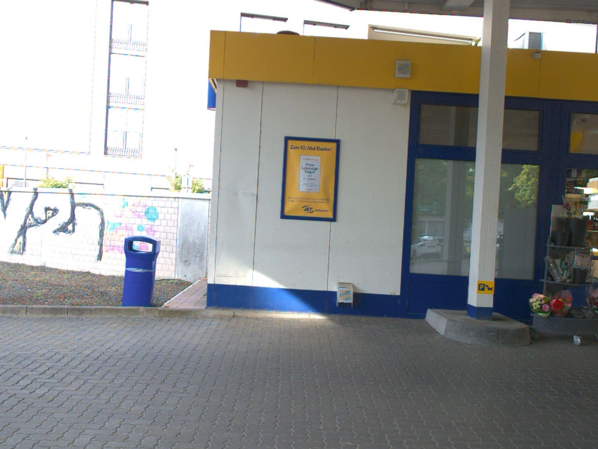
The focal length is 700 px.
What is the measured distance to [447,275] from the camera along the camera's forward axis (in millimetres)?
9338

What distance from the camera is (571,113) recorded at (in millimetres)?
9371

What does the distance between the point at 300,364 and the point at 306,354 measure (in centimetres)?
48

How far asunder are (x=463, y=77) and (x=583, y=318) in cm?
326

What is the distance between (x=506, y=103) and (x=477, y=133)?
2.89 feet

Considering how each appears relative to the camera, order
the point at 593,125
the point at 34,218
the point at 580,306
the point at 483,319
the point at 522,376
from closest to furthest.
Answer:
the point at 522,376, the point at 483,319, the point at 580,306, the point at 593,125, the point at 34,218

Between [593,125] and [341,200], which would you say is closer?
[341,200]

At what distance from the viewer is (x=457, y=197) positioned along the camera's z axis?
9.40 m

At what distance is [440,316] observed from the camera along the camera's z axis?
8791 mm

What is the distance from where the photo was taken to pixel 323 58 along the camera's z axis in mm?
9177

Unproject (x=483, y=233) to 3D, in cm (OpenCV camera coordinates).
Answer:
(221, 10, 838)

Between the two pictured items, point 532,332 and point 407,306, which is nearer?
point 532,332

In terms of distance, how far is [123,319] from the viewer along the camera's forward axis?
8.93 m

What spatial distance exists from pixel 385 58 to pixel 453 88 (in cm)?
97

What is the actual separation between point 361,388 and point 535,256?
4.38 metres

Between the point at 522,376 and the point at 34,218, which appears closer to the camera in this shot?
the point at 522,376

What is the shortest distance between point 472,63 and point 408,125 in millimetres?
1120

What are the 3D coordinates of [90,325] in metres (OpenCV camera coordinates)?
(-2.60, 1.19, 8.60)

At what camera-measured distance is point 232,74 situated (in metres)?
9.13

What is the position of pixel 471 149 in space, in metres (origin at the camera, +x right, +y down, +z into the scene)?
(2.30, -0.95, 9.35)

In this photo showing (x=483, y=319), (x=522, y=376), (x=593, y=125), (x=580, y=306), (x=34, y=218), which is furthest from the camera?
(x=34, y=218)

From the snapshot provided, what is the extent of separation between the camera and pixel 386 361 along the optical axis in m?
7.01

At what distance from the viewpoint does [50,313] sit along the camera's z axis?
914 centimetres
